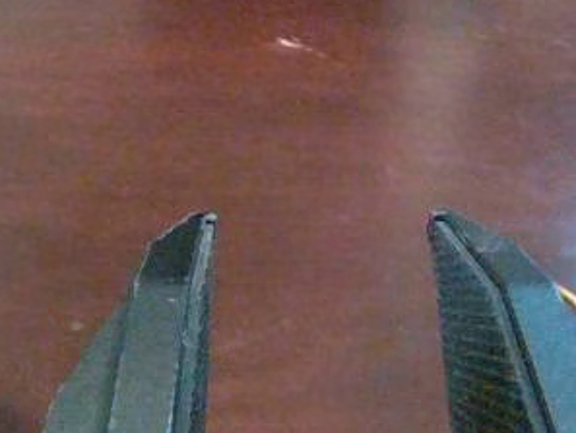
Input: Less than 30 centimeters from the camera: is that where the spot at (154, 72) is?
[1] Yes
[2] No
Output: 2
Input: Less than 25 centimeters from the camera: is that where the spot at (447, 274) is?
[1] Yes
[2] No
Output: 1
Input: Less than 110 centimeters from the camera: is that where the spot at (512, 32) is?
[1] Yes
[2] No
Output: 1
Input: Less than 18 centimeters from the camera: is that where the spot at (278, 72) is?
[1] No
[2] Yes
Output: 1
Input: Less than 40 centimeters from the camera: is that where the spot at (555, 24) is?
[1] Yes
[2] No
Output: 2
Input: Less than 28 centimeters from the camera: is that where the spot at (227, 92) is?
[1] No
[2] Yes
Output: 1
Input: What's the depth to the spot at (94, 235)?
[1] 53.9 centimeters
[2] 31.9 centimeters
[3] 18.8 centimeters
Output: 2
